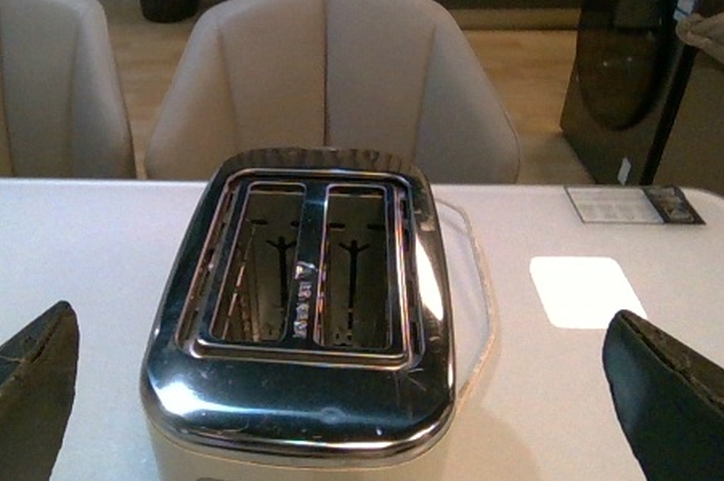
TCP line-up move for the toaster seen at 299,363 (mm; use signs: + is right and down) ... (-3, 152)
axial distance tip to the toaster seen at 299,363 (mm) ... 141
